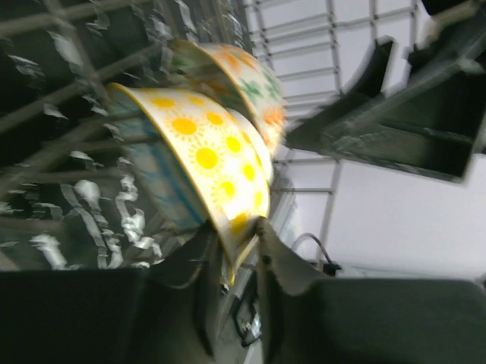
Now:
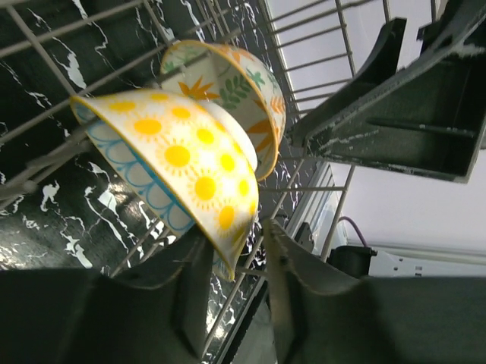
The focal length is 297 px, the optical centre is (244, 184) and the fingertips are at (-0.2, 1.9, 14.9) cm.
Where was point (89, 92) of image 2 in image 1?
[96, 80]
